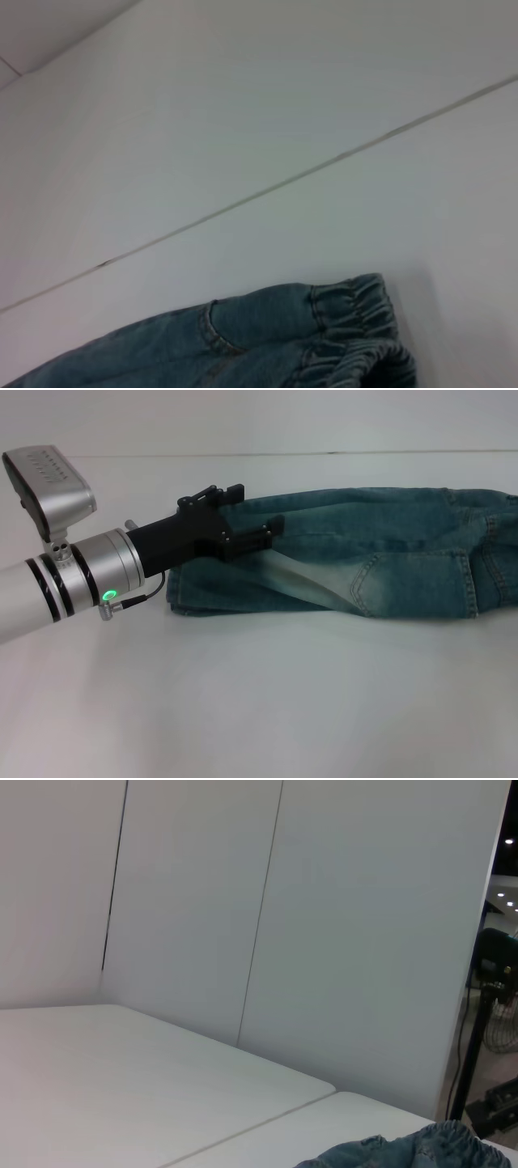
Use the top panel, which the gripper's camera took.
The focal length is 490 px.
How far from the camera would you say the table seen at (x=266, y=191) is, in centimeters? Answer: Its depth is about 41 cm.
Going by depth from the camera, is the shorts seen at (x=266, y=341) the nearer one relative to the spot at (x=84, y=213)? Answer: Yes
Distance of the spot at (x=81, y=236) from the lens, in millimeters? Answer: Depth: 519 mm.
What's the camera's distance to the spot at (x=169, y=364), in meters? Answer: Looks like 0.32 m.
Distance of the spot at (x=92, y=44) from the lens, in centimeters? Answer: It's roughly 88 cm from the lens.
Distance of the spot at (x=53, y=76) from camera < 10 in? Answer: No
